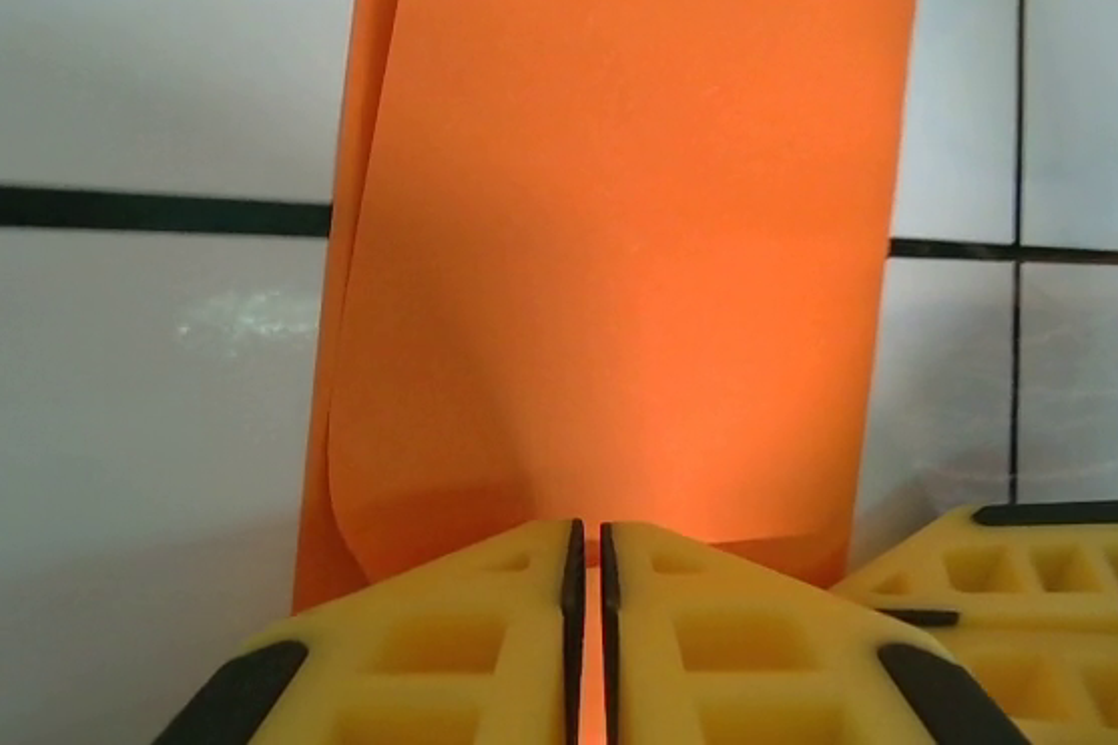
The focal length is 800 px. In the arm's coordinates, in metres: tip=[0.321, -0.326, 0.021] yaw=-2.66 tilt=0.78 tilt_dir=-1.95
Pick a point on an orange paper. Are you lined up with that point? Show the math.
Orange paper: at (611, 302)
Spot straight below the gripper: (537, 530)
Error right in the picture ≈ 0.011 m
Error up in the picture ≈ 0.030 m
Picture right, in the arm's axes = (cos(yaw), sin(yaw)) = (cos(-2.66), sin(-2.66)) = (-0.886, -0.463)
Picture up, in the arm's axes = (-sin(yaw), cos(yaw)) = (0.463, -0.886)
Move = error right · picture right + error up · picture up = 0.011 · (-0.886, -0.463) + 0.030 · (0.463, -0.886) = (0.004, -0.032) m
Goal = tip + move = (0.321, -0.326) + (0.004, -0.032) = (0.325, -0.358) m
Length of the move = √(0.004² + (-0.032)²) = 0.032 m
Lined up (within 0.02 m)? 0.032 ≥ 0.02, so no
